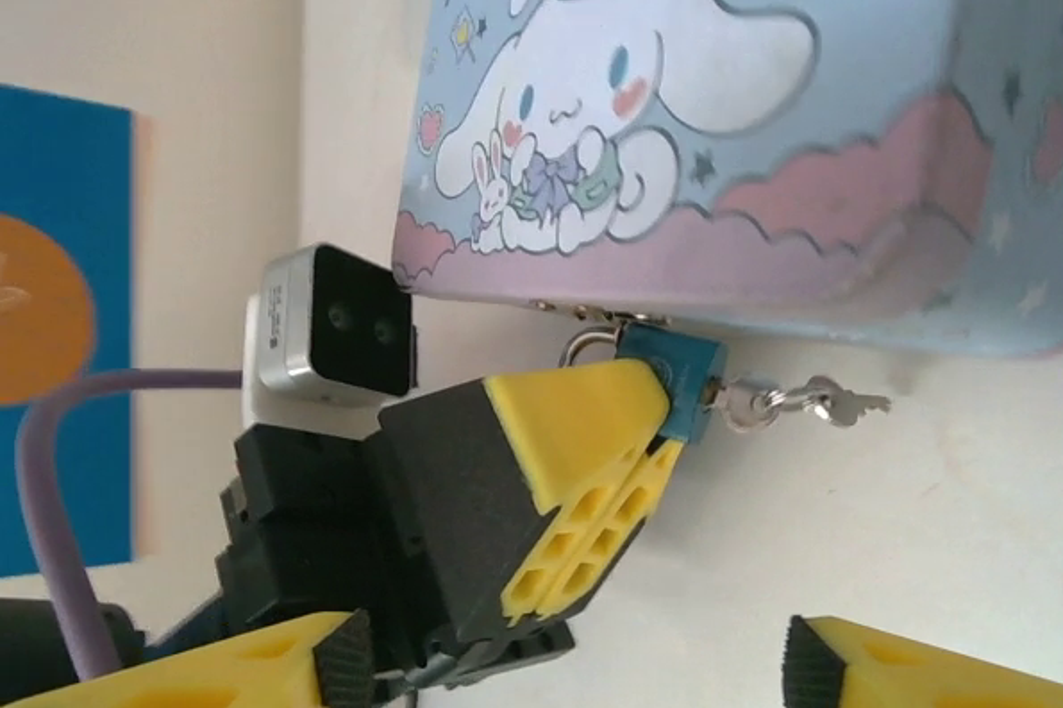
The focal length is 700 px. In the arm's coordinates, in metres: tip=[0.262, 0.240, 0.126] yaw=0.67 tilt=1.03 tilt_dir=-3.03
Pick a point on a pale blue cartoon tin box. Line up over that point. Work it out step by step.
Pale blue cartoon tin box: at (751, 127)
Spot straight below the gripper: (983, 547)
Gap right in the picture ≈ 0.004 m
Gap up in the picture ≈ 0.075 m
Picture right, in the arm's axes = (cos(yaw), sin(yaw)) = (cos(0.67), sin(0.67)) = (0.784, 0.621)
Picture up, in the arm's axes = (-sin(yaw), cos(yaw)) = (-0.621, 0.784)
Move = gap right × picture right + gap up × picture up = 0.004 × (0.784, 0.621) + 0.075 × (-0.621, 0.784) = (-0.043, 0.061) m
Goal = tip + move = (0.262, 0.240) + (-0.043, 0.061) = (0.219, 0.301) m
Distance to move = √((-0.043)² + 0.061²) = 0.075 m
Lined up before moving (within 0.02 m)? 0.075 ≥ 0.02, so no
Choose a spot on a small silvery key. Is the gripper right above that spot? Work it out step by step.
Small silvery key: at (740, 403)
Spot straight below the gripper: (983, 547)
Gap right in the picture ≈ -0.033 m
Gap up in the picture ≈ 0.032 m
Picture right, in the arm's axes = (cos(yaw), sin(yaw)) = (cos(0.67), sin(0.67)) = (0.784, 0.621)
Picture up, in the arm's axes = (-sin(yaw), cos(yaw)) = (-0.621, 0.784)
Move = gap right × picture right + gap up × picture up = -0.033 × (0.784, 0.621) + 0.032 × (-0.621, 0.784) = (-0.046, 0.005) m
Goal = tip + move = (0.262, 0.240) + (-0.046, 0.005) = (0.216, 0.245) m
Distance to move = √((-0.046)² + 0.005²) = 0.046 m
Lined up (within 0.02 m)? 0.046 ≥ 0.02, so no
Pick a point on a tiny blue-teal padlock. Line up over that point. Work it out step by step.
Tiny blue-teal padlock: at (681, 374)
Spot straight below the gripper: (983, 547)
Gap right in the picture ≈ -0.041 m
Gap up in the picture ≈ 0.039 m
Picture right, in the arm's axes = (cos(yaw), sin(yaw)) = (cos(0.67), sin(0.67)) = (0.784, 0.621)
Picture up, in the arm's axes = (-sin(yaw), cos(yaw)) = (-0.621, 0.784)
Move = gap right × picture right + gap up × picture up = -0.041 × (0.784, 0.621) + 0.039 × (-0.621, 0.784) = (-0.056, 0.005) m
Goal = tip + move = (0.262, 0.240) + (-0.056, 0.005) = (0.206, 0.245) m
Distance to move = √((-0.056)² + 0.005²) = 0.056 m
Lined up before moving (within 0.02 m)? 0.056 ≥ 0.02, so no
